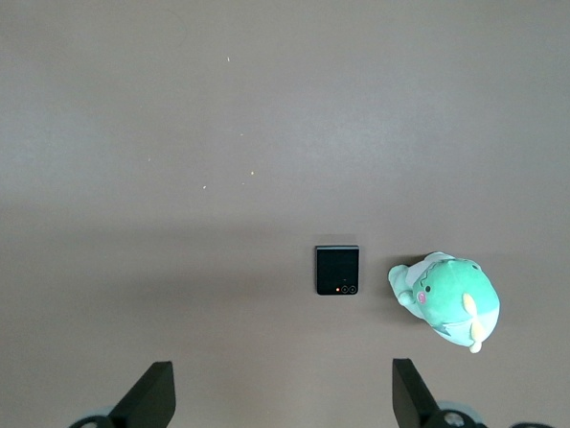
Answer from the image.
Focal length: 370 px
the green-and-white plush toy separation from fingertips = 35.0 centimeters.
